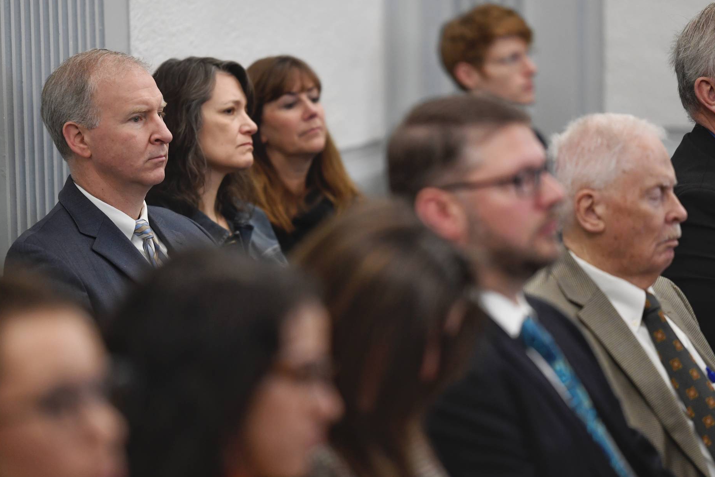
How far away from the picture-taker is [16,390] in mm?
1830

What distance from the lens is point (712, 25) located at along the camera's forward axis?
6.45 meters

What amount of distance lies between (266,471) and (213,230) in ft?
14.1

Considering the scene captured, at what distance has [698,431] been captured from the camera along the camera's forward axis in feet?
14.7

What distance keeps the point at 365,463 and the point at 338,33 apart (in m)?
7.55

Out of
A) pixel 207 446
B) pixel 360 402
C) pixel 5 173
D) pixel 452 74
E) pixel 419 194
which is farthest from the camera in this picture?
pixel 452 74

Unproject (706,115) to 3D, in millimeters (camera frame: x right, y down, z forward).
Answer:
(1180, -416, 6443)

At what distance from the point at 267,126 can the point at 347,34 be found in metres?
2.37

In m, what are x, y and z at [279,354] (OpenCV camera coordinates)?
(-0.09, 0.13, 2.09)

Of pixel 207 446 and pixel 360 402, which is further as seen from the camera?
pixel 360 402

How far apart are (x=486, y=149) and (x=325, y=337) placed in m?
1.15

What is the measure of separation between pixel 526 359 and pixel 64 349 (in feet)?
4.66

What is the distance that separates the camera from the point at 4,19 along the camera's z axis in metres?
5.44

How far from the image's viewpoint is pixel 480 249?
11.0ft

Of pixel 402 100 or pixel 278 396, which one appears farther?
pixel 402 100

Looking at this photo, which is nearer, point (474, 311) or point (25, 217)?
point (474, 311)

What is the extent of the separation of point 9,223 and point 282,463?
3.66m

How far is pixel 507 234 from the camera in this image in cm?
333

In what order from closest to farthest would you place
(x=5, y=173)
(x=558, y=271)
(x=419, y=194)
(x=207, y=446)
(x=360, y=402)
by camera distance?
1. (x=207, y=446)
2. (x=360, y=402)
3. (x=419, y=194)
4. (x=558, y=271)
5. (x=5, y=173)

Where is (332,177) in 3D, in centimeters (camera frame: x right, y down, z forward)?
(-11, -27, 826)

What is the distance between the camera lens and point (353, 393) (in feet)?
8.29

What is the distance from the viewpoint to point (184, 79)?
21.9ft

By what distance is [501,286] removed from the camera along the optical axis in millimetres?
3342
